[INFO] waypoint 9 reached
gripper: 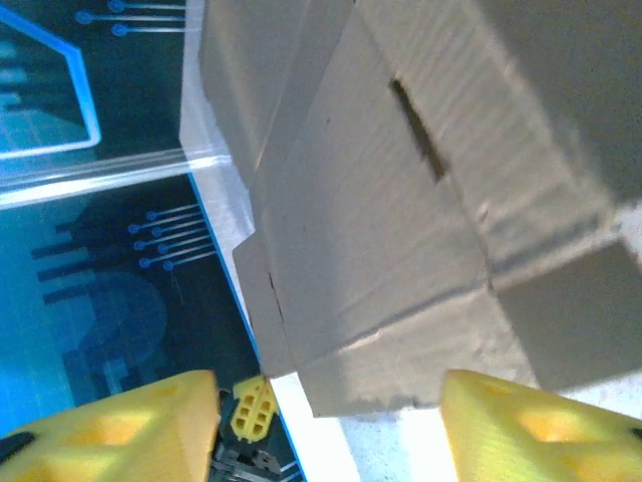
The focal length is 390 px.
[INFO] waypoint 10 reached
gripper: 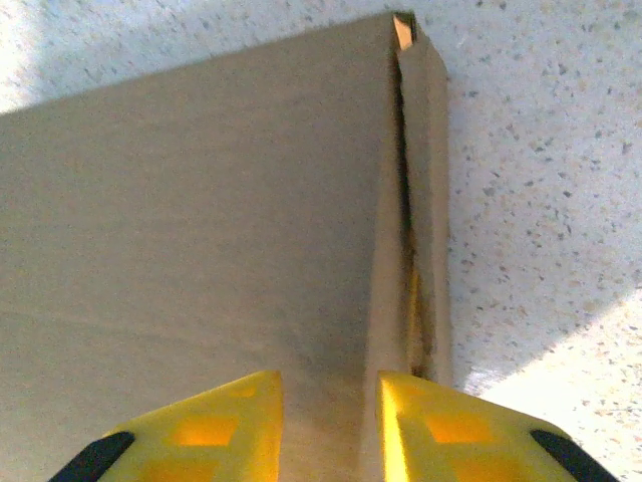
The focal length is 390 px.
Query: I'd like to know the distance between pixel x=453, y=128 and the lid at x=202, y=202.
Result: 0.107 m
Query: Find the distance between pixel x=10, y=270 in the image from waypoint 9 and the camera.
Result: 0.663 m
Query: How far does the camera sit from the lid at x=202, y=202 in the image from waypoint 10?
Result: 0.159 m
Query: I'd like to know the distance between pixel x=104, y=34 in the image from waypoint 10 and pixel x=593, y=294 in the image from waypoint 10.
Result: 0.287 m
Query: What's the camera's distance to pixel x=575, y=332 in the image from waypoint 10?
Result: 0.157 m
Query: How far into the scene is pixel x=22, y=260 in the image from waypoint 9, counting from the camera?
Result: 0.675 m
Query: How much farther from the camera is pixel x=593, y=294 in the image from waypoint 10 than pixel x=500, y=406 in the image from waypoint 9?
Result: 0.081 m
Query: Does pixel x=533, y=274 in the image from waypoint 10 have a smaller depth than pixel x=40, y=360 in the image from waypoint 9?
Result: yes
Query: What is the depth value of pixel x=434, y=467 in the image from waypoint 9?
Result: 0.297 m
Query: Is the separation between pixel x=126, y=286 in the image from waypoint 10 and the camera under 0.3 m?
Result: yes
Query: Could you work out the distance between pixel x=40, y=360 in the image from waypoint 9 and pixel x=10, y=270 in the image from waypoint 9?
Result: 0.165 m
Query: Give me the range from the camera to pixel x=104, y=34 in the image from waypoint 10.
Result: 0.231 m
